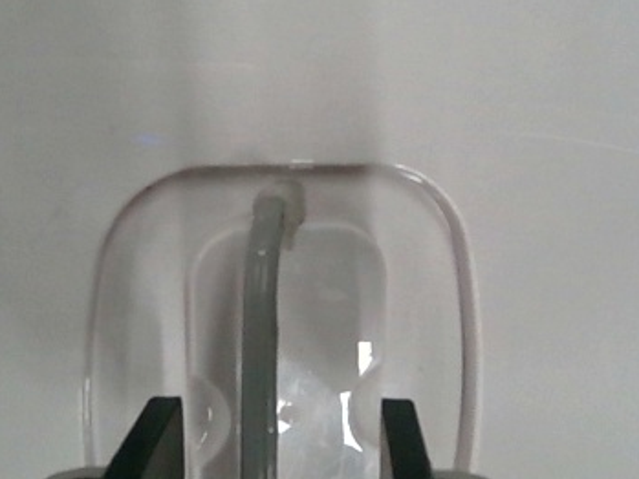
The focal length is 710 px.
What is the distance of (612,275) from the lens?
18.9 centimetres

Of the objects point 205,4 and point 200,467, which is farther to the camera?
point 200,467

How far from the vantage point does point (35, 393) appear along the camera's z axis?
0.167 m

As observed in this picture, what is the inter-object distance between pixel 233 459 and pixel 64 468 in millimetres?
40

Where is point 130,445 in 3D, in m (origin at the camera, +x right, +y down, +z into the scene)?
(-0.037, 0.040, 0.141)

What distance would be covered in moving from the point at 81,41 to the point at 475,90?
0.093 meters

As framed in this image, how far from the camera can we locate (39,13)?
0.496 feet

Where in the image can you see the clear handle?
(264, 353)

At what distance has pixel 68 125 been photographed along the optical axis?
157mm

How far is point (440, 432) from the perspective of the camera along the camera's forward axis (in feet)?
0.625

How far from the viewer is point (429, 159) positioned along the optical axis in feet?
0.570

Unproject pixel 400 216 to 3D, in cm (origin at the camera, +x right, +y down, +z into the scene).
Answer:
(2.0, -0.6, 17.6)

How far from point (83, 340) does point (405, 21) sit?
0.107 meters

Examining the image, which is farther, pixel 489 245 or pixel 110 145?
pixel 489 245

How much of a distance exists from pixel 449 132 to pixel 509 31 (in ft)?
0.094

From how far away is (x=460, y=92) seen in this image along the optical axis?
0.563 feet

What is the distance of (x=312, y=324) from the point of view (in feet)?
0.578
